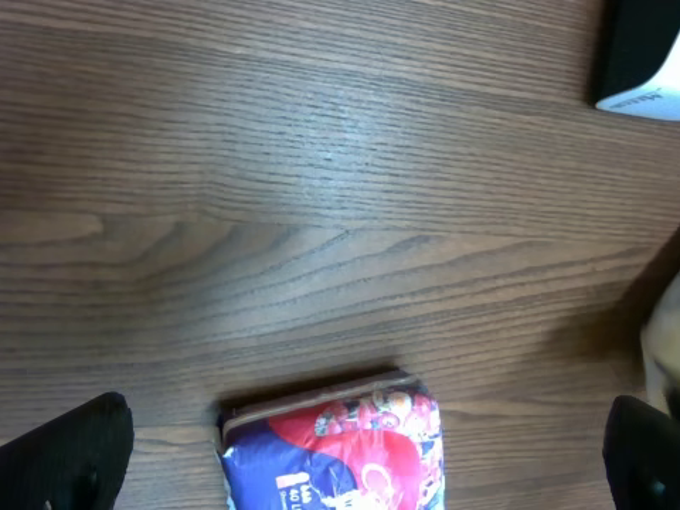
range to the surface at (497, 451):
35 cm
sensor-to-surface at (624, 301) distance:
35 cm
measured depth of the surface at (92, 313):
25 cm
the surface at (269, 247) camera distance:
27 cm
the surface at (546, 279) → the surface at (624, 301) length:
8 cm
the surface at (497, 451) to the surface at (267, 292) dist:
22 cm
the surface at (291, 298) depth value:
28 cm
